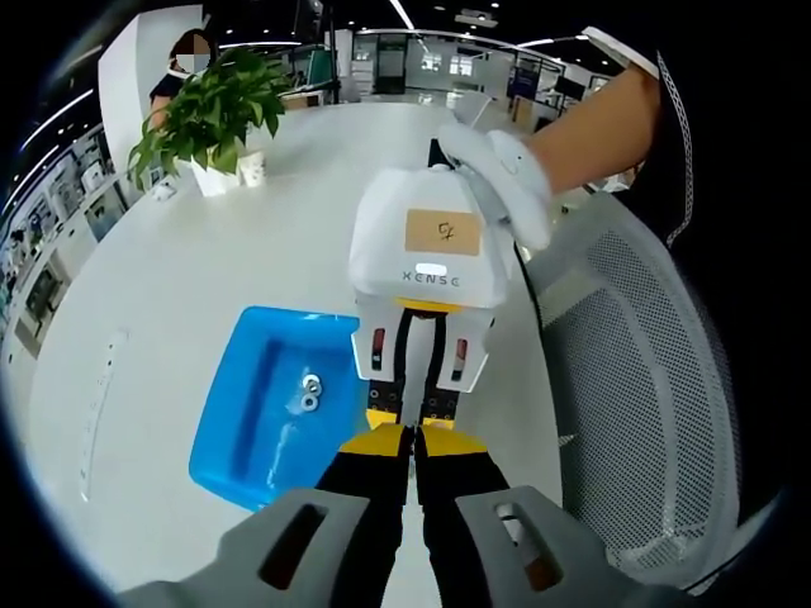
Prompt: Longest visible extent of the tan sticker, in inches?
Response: Roughly 1.0in.

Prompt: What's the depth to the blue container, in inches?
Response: Roughly 7.2in.

